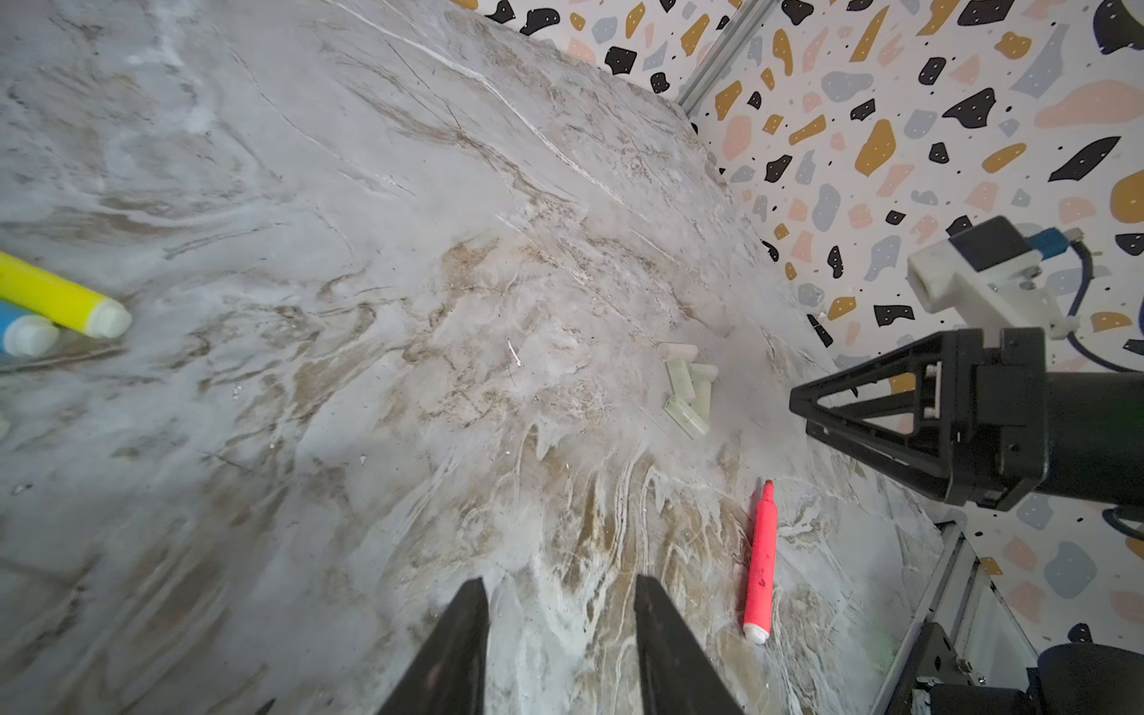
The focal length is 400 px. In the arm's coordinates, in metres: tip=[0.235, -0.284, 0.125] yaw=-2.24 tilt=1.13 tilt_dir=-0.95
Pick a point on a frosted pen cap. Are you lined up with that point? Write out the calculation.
Frosted pen cap: at (109, 321)
Going straight down, the gripper lands at: (426, 635)
Offset right in the image ≈ -0.144 m
Offset up in the image ≈ 0.095 m
Image right, in the arm's axes = (cos(yaw), sin(yaw)) = (cos(-2.24), sin(-2.24)) = (-0.620, -0.784)
Image up, in the arm's axes = (-sin(yaw), cos(yaw)) = (0.784, -0.620)
Move = offset right × image right + offset up × image up = -0.144 × (-0.620, -0.784) + 0.095 × (0.784, -0.620) = (0.164, 0.054) m
Target = tip + move = (0.235, -0.284) + (0.164, 0.054) = (0.399, -0.230) m
Length of the move = √(0.164² + 0.054²) = 0.173 m
Lined up (within 0.02 m)? 0.173 ≥ 0.02, so no
